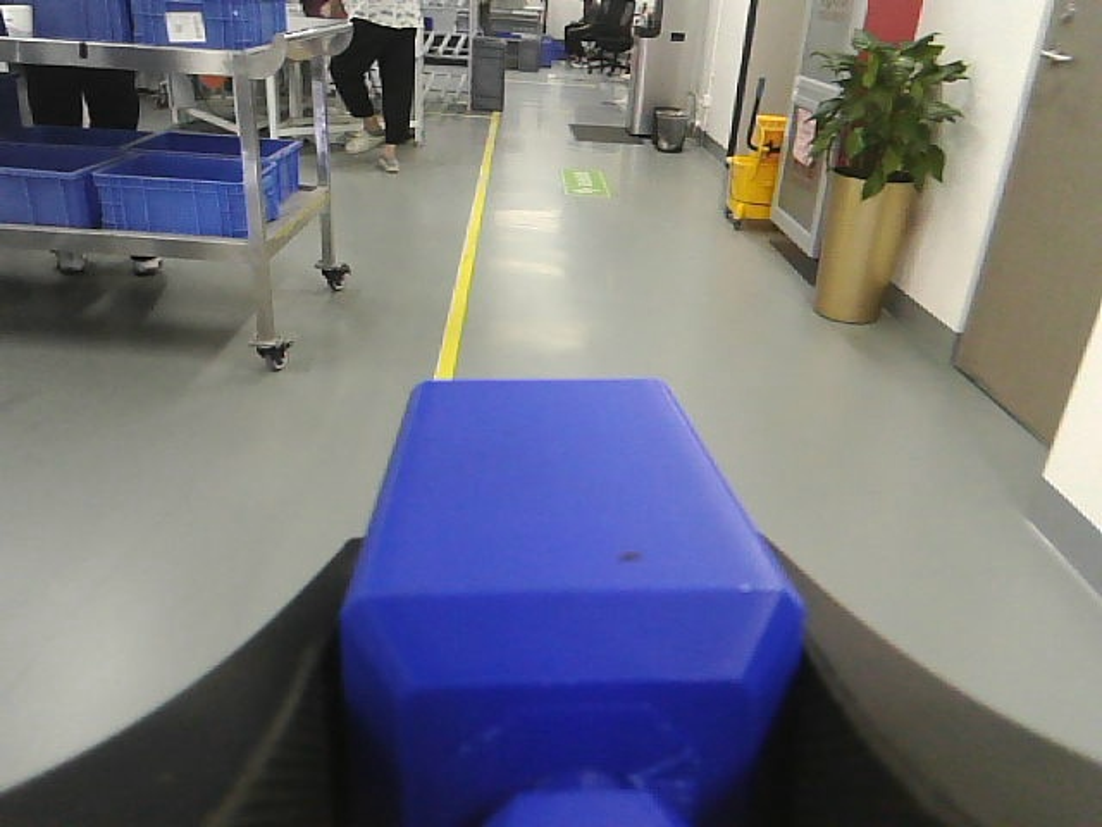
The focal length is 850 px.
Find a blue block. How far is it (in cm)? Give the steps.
Pixel: (572, 607)
Edges: (345, 603), (799, 603)
Size in pixels = 799 - 345 = 454 px
Actual size ≈ 4.7 cm
Depth = focal length * actual size / size in pixels = 850 * 4.7 / 454 = 8.8 cm
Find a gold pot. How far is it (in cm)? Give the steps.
Pixel: (863, 242)
Edges: (852, 323), (871, 198)
Size in pixels = sqrt((871 - 852)^2 + (323 - 198)^2) = 126 px
Actual size ≈ 45.8 cm
Depth = focal length * actual size / size in pixels = 850 * 45.8 / 126 = 309.0 cm
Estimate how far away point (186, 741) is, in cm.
7.1
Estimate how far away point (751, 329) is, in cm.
309.1
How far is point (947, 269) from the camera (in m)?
2.895
